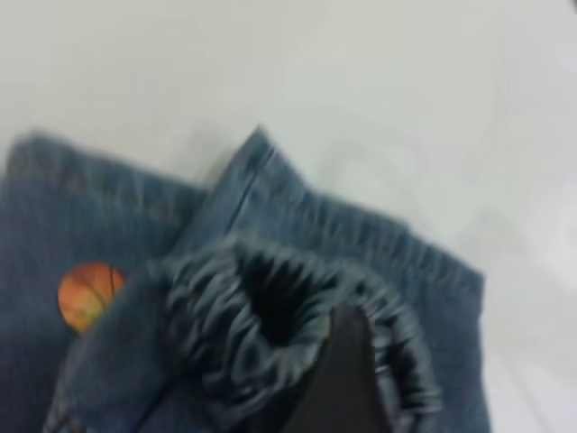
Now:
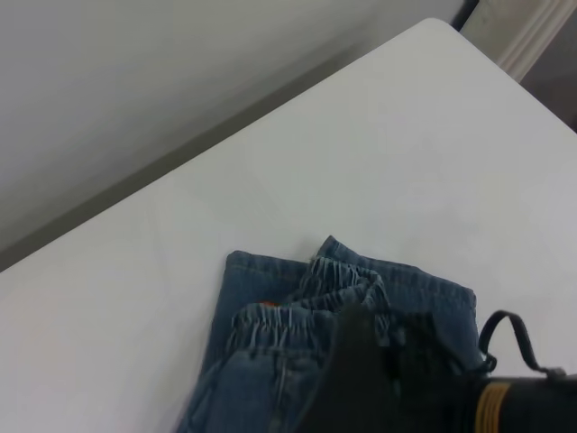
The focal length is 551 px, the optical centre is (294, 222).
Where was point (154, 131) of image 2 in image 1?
out of view
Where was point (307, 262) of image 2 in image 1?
[205, 182]
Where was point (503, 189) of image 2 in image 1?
[517, 114]
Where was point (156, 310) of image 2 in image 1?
out of view
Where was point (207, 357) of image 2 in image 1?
out of view
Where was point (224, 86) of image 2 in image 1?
out of view
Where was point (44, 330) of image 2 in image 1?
out of view
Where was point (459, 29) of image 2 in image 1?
out of view
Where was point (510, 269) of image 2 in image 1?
[522, 241]
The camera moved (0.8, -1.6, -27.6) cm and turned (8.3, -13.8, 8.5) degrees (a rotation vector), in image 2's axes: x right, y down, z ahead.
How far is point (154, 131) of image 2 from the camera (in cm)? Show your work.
Same point in image 1: out of view, so can't triangulate
Depth by eye ≈ 57.6 cm
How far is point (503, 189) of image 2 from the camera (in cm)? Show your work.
Same point in image 1: (517, 114)
Lens distortion: small
With the camera's turn undone = (517, 114) rotated by (-8.3, 13.8, -8.5) degrees = (668, 141)
Parallax in x = 668 - 503 = 165 px
Pixels from centre = 668 - 294 = 374 px
Depth = (focal length * move right - pixels from centre * move ahead) / parallax = (551 * 0.8 - 374 * (-27.6)) / 165 = (440.8 - (-10322.4)) / 165 = 10763.2 / 165 = 65.2 cm
